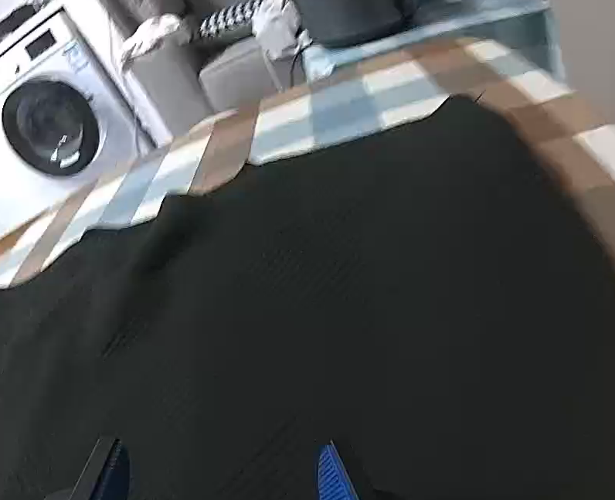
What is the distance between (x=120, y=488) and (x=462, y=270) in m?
0.188

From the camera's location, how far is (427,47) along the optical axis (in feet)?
1.995

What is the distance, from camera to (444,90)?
18.11 inches

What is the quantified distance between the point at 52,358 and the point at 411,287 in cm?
25.8

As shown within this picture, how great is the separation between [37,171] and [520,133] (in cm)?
250.3

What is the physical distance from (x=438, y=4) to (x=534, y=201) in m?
1.295

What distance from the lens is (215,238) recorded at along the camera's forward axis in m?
0.340

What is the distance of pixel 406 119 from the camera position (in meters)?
0.433

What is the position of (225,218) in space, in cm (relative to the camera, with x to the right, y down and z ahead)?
(-6.2, -2.5, 36.1)

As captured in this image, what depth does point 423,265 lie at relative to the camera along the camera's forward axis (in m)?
0.242

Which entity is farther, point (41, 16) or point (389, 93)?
point (41, 16)

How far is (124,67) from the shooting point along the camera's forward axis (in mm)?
1774

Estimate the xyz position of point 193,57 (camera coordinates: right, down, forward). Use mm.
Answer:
(-453, -852, 1900)

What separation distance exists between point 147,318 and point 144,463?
0.120 meters

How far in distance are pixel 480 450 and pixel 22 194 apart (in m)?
2.897

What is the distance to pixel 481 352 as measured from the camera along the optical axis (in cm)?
18.6

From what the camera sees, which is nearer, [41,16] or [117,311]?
[117,311]

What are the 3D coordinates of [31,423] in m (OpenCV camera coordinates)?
(-0.180, 0.110, 0.257)

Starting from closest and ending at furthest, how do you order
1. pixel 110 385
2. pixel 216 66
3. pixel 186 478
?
pixel 186 478 < pixel 110 385 < pixel 216 66

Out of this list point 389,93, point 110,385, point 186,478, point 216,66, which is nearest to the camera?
point 186,478

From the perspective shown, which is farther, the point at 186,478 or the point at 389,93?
the point at 389,93

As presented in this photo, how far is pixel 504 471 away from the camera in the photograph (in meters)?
0.142

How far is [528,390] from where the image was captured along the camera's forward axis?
0.539 feet
